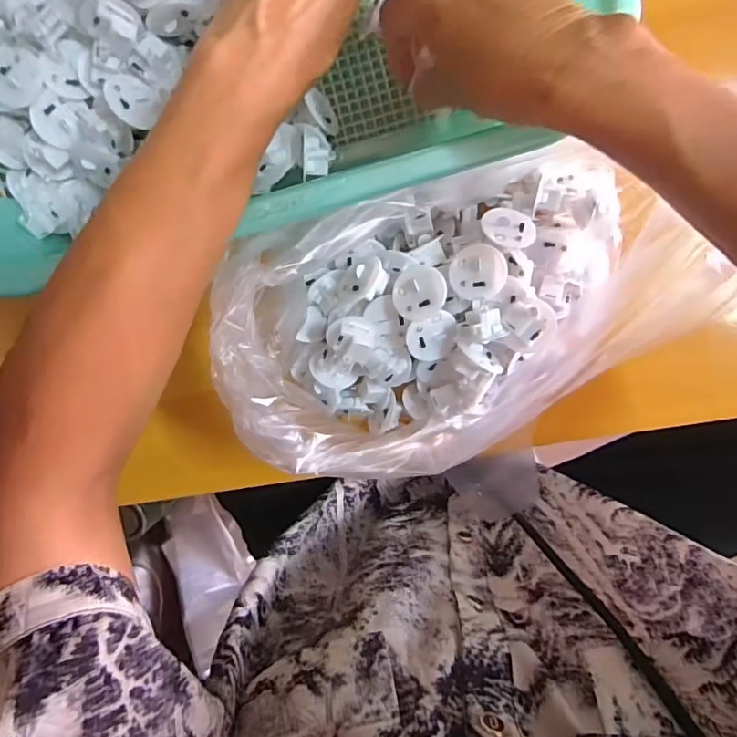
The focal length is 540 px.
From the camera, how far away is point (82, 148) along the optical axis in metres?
0.331

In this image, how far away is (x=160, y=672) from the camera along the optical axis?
209 mm

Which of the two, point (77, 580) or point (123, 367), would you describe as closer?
point (77, 580)

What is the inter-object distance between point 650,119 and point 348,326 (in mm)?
182

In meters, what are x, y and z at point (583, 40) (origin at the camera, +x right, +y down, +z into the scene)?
(0.085, -0.130, 0.214)

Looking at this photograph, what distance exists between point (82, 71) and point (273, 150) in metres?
0.121

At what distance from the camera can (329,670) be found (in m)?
0.248

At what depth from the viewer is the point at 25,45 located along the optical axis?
1.038 feet

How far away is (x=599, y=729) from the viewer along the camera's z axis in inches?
8.45

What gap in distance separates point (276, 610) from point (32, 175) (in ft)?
1.053

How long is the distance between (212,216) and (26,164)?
18.0 cm

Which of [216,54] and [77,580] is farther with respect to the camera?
[216,54]

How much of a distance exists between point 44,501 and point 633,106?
0.945 ft

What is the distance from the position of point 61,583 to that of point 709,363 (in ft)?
1.496

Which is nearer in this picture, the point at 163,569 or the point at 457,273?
the point at 457,273

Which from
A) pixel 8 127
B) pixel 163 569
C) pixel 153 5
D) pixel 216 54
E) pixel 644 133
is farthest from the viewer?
pixel 163 569

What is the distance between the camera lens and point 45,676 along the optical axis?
0.603ft

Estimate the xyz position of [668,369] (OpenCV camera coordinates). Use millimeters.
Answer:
(255, 1, 459)

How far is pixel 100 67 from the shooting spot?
0.312 m

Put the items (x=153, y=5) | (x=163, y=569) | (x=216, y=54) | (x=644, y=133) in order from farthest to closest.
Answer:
(x=163, y=569)
(x=153, y=5)
(x=216, y=54)
(x=644, y=133)

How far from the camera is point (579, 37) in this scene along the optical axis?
214mm

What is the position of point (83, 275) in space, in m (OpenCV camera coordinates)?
(-0.124, -0.041, 0.234)

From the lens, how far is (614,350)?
0.956 feet
